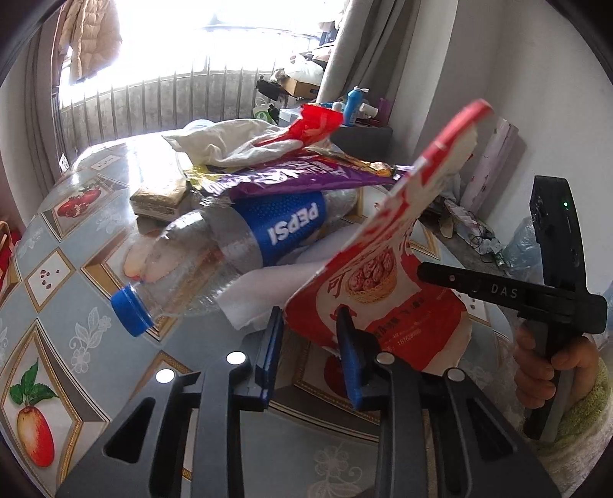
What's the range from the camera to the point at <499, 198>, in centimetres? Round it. 119cm
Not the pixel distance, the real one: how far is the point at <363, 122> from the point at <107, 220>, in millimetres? 1186mm
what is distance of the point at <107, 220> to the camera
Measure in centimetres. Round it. 19cm
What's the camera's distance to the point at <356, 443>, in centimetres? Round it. 11cm
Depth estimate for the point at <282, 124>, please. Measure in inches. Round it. 41in
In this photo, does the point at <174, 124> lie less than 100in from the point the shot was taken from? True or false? true
